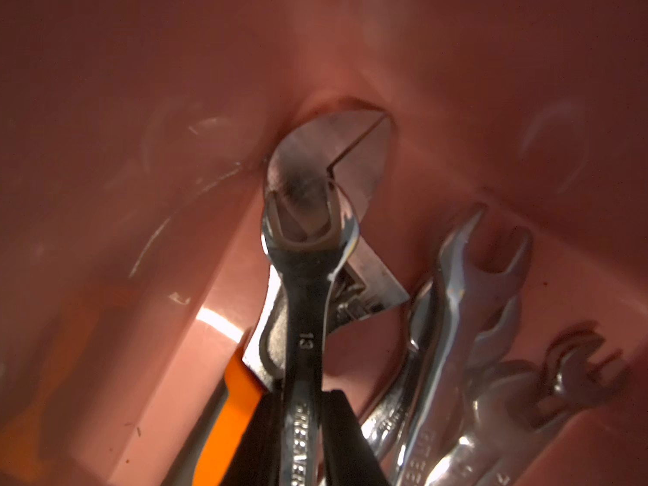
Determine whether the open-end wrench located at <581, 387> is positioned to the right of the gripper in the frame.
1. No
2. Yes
2. Yes

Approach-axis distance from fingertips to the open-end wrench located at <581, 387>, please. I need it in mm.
9 millimetres

